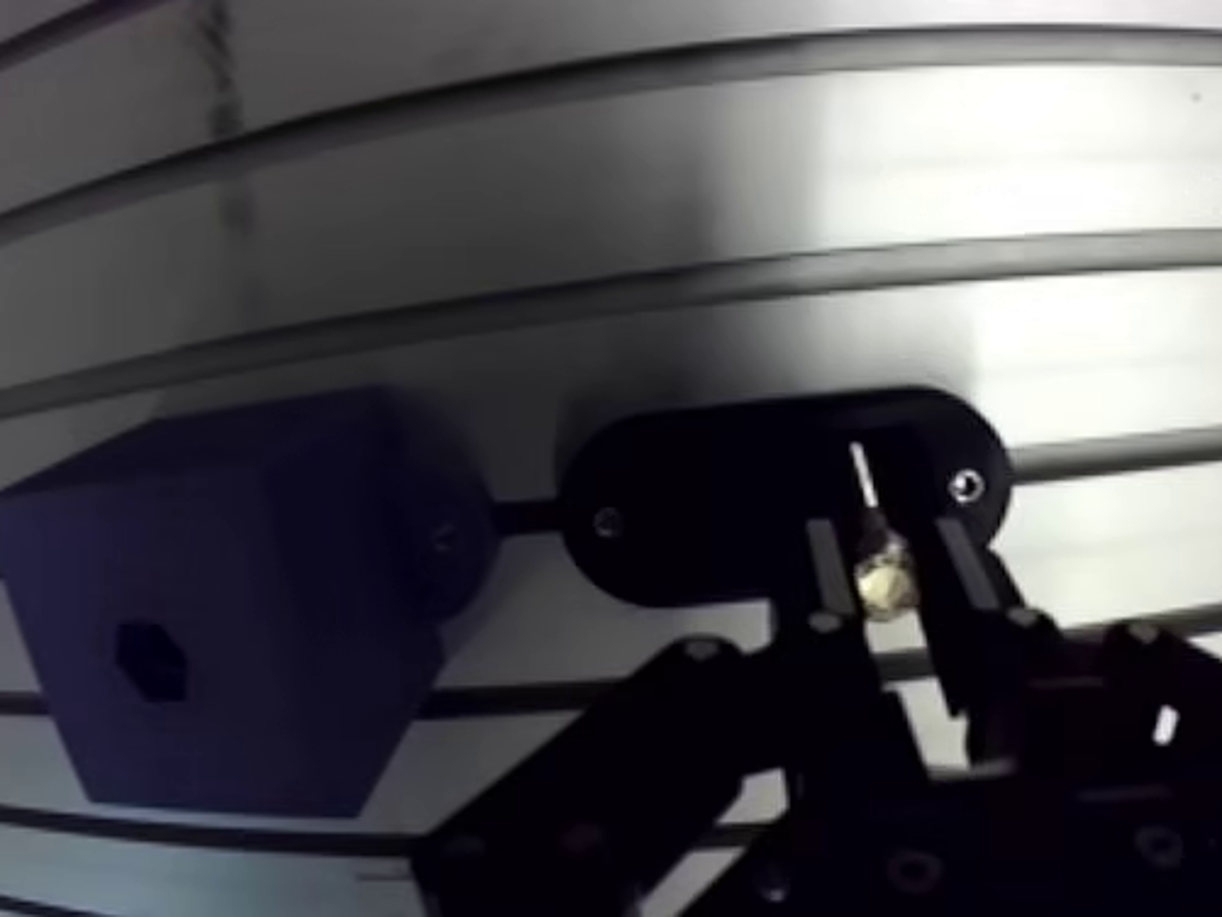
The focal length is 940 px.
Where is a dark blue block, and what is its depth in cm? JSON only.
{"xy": [247, 552], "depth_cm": 15.2}
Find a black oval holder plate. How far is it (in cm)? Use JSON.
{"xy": [696, 481], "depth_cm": 21.0}
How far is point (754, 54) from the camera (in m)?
0.198
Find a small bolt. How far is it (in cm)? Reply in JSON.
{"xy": [964, 481], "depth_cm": 20.6}
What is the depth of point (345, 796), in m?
0.168
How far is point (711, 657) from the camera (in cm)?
12.9
